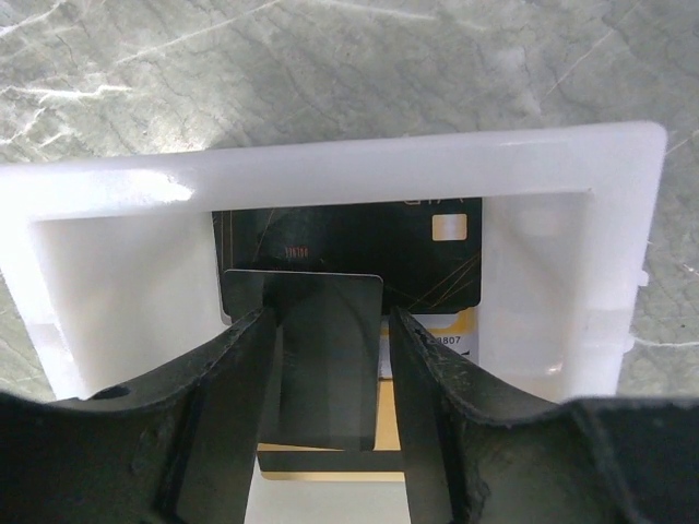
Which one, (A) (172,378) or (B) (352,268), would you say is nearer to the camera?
(A) (172,378)

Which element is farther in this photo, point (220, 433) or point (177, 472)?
point (220, 433)

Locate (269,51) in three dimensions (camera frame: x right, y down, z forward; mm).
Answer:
(-25, -68, 136)

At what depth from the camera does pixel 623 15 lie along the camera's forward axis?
0.124 metres

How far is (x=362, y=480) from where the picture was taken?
0.552ft

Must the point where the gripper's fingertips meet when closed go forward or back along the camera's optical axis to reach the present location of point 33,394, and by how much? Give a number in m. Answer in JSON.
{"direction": "forward", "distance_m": 0.055}

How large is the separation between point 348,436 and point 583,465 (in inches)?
5.37

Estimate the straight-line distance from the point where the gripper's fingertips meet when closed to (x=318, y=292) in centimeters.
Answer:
1.5

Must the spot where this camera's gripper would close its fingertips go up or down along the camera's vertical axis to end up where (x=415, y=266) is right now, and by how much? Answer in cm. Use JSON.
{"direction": "up", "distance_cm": 1.8}

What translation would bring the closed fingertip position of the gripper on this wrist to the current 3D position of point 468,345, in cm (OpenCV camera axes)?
(4.2, 1.0, 0.4)

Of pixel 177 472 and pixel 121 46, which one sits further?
pixel 121 46

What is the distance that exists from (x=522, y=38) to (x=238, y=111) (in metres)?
0.093

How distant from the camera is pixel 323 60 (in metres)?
0.136

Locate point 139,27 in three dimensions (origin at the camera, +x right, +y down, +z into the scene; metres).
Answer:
(-0.068, -0.077, 0.137)

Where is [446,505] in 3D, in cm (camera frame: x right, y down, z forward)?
(1.6, 4.0, 7.0)

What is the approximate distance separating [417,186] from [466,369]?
0.041 meters

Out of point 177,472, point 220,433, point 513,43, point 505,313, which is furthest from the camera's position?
point 505,313

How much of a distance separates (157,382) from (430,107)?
0.370ft

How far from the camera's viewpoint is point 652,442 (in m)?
0.032

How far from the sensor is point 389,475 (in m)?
0.170

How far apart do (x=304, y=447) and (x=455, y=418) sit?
0.113 metres

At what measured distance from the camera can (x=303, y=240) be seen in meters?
0.143

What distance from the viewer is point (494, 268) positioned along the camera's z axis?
5.70 inches

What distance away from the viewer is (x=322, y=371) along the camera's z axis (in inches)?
5.99

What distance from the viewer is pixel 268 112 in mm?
144

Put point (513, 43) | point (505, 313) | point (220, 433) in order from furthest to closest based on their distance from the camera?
point (505, 313)
point (513, 43)
point (220, 433)

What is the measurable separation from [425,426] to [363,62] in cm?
10.9
